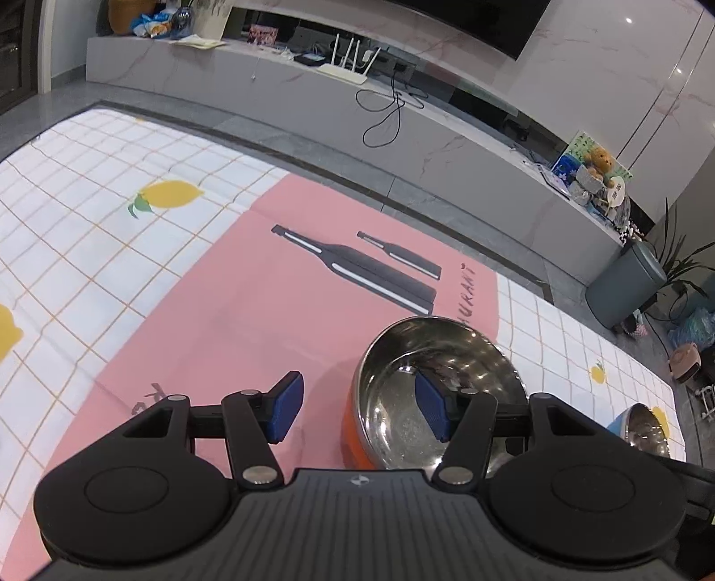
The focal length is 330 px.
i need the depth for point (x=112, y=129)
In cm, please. 34.9
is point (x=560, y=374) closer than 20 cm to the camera no
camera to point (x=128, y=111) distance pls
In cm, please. 109.2
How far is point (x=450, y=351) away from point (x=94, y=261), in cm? 30.7
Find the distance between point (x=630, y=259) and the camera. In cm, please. 108.5
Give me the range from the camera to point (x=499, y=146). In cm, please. 123.2
